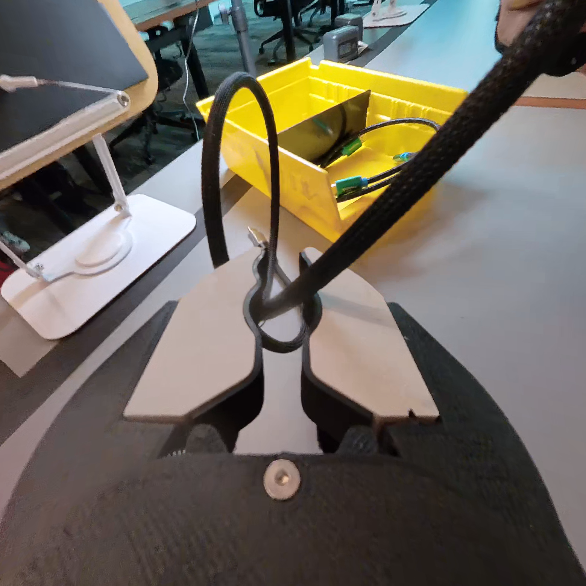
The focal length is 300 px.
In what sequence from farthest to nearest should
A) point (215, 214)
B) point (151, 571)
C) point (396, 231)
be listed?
point (396, 231)
point (215, 214)
point (151, 571)

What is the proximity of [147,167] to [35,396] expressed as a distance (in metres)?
2.088

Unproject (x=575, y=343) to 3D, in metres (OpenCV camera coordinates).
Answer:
(0.228, 0.039, 0.256)

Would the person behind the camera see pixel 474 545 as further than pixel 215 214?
No

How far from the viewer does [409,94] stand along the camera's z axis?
1.226ft

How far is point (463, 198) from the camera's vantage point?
374mm

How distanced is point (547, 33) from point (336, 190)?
0.275 m

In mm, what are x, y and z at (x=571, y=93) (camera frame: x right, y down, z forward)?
(438, -318, 470)

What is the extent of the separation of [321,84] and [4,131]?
42.6cm

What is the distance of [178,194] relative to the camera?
463 mm

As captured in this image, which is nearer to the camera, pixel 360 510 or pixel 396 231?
pixel 360 510

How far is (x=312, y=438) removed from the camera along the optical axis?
0.238 meters

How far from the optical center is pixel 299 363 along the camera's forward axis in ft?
0.901

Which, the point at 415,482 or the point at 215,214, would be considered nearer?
the point at 415,482

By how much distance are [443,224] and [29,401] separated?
46.4cm

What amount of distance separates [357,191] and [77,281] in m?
0.351

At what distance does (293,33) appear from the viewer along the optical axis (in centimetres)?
297.6

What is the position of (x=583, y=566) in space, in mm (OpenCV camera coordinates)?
(161, 150, 185)

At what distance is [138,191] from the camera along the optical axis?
0.481 meters

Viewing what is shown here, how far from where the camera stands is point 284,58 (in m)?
3.029

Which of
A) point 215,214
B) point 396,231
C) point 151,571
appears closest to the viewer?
point 151,571

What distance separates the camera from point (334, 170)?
441mm
